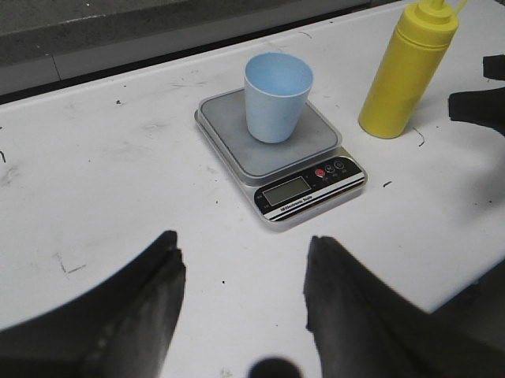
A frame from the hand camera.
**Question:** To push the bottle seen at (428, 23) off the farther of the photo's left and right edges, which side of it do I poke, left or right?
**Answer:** Right

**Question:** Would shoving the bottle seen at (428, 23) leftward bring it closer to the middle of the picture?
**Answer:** Yes

